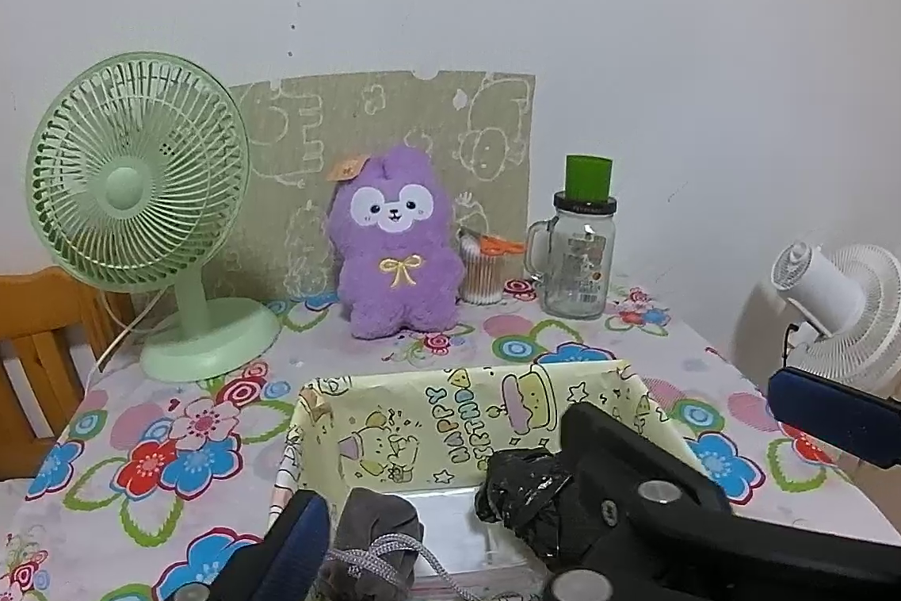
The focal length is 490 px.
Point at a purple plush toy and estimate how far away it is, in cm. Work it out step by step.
Position in the image: (389, 220)
Edges: (338, 250), (449, 233)
Span in pixels = √((449 - 338)² + (250 - 233)²) = 112 px
Actual span ≈ 12.2 cm
Distance = focal length · actual span / span in pixels = 490 · 12.2 / 112 = 53.4 cm
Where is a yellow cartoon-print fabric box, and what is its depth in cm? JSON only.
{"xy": [406, 434], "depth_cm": 28.4}
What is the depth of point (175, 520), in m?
0.283
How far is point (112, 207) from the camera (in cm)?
28.9
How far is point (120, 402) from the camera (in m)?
0.392
